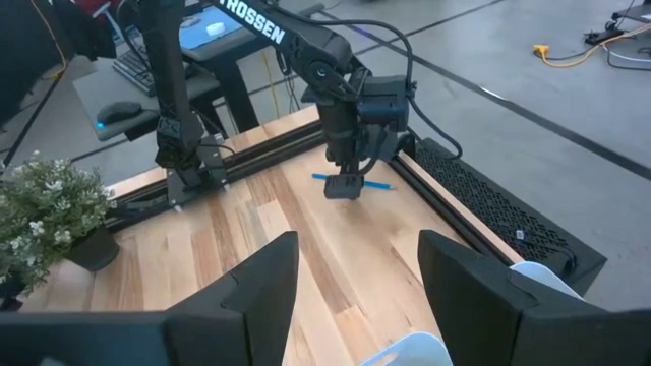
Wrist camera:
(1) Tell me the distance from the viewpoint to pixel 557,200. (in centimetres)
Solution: 154.3 centimetres.
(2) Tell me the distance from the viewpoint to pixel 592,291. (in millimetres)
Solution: 1219 millimetres.
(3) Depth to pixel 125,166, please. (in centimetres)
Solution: 249.8 centimetres.
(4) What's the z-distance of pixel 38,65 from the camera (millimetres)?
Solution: 3784 millimetres.
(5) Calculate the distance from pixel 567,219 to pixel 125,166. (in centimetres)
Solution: 282.2 centimetres.
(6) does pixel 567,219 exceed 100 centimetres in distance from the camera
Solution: Yes.
